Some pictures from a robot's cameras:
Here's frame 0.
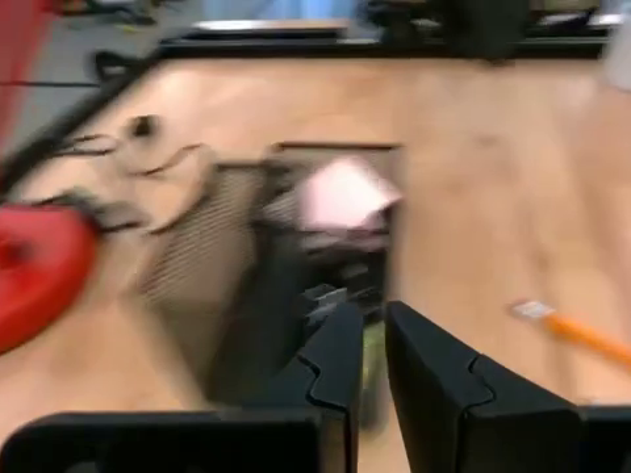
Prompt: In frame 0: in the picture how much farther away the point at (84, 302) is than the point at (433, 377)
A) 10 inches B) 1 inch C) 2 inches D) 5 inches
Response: A

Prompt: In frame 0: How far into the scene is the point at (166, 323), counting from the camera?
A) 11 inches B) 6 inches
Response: A

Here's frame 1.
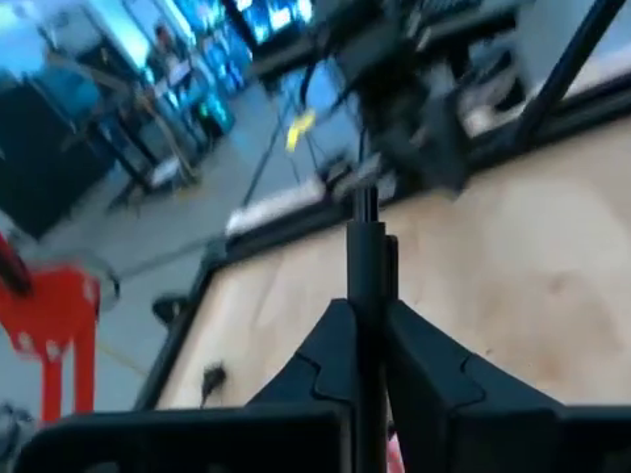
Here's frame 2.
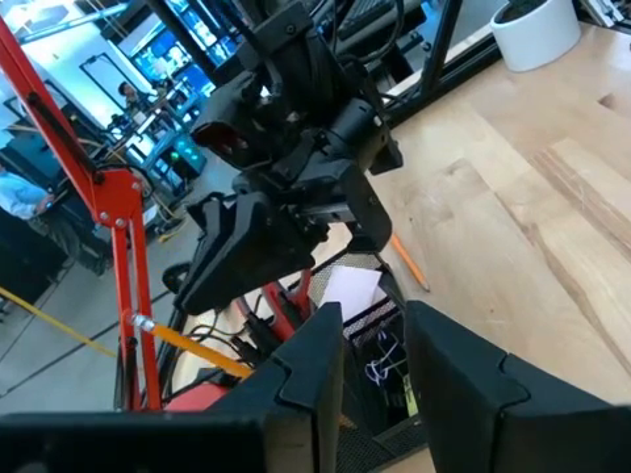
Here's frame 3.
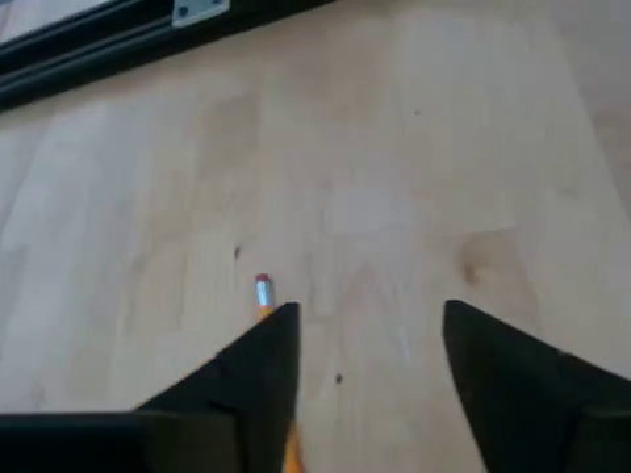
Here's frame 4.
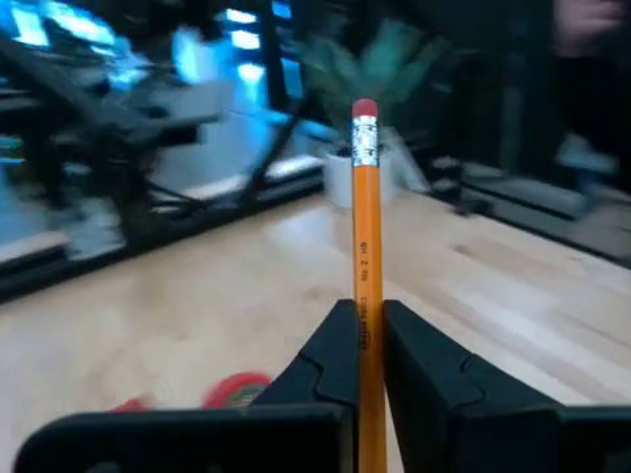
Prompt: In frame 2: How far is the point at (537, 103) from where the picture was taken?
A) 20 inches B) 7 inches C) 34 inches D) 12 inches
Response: A

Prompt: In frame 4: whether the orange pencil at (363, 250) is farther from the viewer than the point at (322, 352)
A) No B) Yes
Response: B

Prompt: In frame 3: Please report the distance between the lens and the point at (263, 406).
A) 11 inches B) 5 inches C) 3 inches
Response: C

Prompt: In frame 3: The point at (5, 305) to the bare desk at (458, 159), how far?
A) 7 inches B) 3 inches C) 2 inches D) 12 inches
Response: D

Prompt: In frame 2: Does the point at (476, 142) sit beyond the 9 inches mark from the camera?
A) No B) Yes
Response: B

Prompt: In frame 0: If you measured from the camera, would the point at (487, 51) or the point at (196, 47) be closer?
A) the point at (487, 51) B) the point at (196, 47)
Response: A

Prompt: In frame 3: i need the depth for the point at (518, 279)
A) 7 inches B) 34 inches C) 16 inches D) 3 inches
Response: A

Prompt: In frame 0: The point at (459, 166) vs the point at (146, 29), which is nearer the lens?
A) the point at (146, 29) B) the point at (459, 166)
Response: B

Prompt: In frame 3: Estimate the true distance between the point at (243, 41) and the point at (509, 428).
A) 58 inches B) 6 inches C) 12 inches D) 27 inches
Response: C

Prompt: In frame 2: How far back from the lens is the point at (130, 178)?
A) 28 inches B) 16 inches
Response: B

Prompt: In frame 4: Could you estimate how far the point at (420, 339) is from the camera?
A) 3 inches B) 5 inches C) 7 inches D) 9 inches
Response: A

